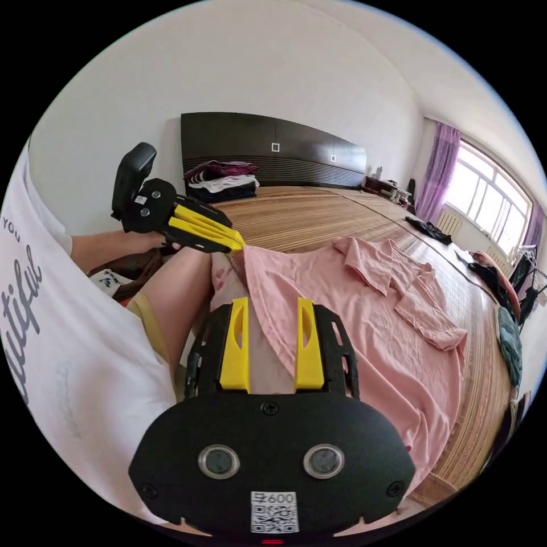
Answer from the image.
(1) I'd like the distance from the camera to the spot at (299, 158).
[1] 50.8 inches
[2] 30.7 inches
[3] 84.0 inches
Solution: 1
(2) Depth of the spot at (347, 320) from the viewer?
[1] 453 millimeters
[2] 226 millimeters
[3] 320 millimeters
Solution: 3
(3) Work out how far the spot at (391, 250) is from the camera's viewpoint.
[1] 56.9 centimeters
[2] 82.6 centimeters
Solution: 1
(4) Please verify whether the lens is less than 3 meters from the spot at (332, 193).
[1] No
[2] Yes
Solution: 2
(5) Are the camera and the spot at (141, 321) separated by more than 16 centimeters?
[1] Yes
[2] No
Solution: 1
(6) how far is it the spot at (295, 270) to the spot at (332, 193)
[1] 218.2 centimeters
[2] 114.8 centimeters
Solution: 2
